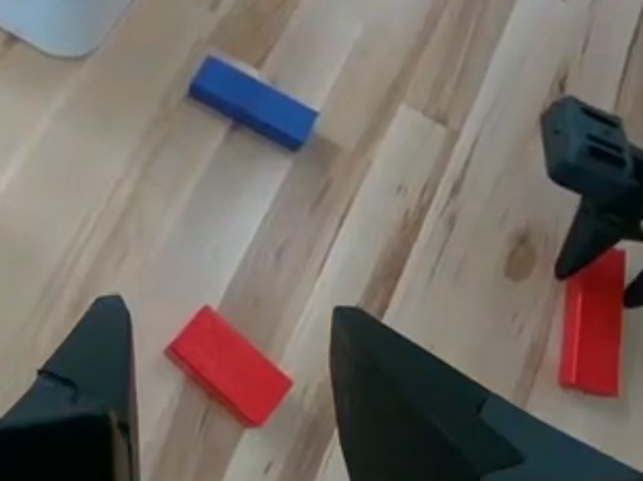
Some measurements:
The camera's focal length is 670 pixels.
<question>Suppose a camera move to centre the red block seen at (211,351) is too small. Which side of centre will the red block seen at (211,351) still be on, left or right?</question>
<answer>Left.</answer>
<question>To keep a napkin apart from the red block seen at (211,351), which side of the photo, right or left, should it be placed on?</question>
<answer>Right.</answer>
